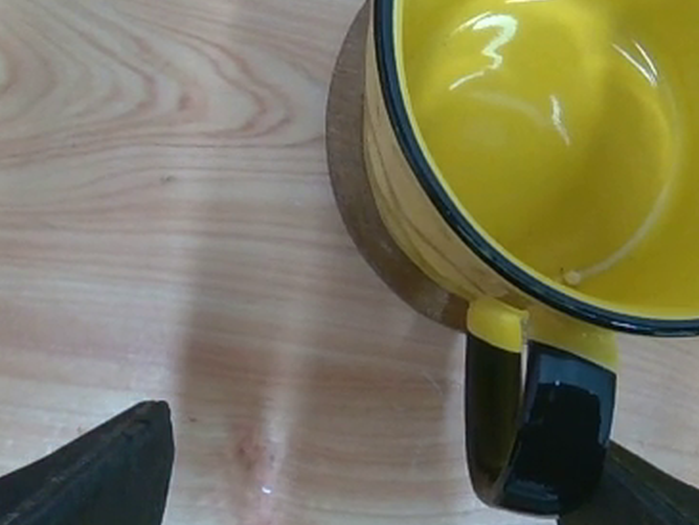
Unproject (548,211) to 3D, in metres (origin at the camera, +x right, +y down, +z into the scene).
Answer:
(0.052, -0.013, 0.195)

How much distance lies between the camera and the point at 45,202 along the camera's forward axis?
196 millimetres

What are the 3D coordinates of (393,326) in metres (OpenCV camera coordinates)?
(0.012, 0.017, 0.198)

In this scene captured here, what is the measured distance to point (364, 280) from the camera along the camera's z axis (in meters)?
0.199

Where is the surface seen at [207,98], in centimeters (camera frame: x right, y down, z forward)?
(-3.7, -4.2, 20.0)

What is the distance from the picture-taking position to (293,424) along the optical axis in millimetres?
195

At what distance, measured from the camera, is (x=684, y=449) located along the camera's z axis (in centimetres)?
19.9

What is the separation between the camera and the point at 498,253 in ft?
0.345

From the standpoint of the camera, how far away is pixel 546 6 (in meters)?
0.192

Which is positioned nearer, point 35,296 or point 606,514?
point 606,514

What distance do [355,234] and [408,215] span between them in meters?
0.067

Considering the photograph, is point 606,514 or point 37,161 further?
point 37,161

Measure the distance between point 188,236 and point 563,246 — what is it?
3.83 inches

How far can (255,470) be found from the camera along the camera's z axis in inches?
7.64

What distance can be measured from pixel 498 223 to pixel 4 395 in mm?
135

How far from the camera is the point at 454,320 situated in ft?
0.644

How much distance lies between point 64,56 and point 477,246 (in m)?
0.140

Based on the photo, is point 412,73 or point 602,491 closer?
point 602,491

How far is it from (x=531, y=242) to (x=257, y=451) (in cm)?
9.0

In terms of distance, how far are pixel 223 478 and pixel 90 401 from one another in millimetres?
40

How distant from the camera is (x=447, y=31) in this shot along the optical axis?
0.191 meters
